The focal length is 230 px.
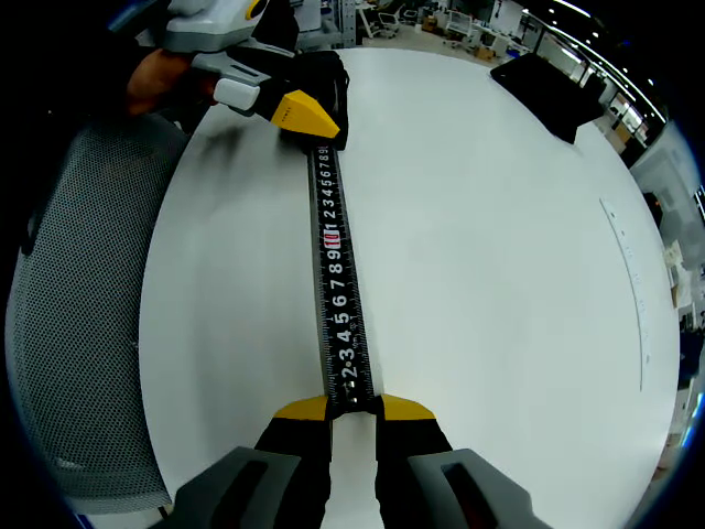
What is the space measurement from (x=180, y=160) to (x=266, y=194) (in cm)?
16.4

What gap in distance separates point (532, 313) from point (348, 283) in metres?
0.141

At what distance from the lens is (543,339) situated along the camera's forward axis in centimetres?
13.2

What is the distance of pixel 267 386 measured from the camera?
125 mm

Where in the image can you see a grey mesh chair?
[77, 332]

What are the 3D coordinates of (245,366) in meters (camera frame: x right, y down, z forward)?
(-0.069, 0.055, 0.129)

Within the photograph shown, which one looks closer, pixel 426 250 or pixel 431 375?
pixel 431 375

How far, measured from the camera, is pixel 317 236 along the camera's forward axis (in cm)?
13.5

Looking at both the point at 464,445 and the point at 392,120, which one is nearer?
the point at 464,445

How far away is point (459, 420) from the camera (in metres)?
0.118

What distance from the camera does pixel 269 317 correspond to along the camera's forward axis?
139mm

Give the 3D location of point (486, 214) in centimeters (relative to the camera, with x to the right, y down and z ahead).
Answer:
(10.8, -5.4, 16.4)

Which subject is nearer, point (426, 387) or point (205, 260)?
point (426, 387)

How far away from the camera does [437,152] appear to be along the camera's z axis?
0.608 feet

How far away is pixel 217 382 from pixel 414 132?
10.70 inches

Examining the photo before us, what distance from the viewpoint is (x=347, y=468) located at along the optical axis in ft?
0.356

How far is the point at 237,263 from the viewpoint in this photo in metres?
0.151

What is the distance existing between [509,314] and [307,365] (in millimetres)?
140
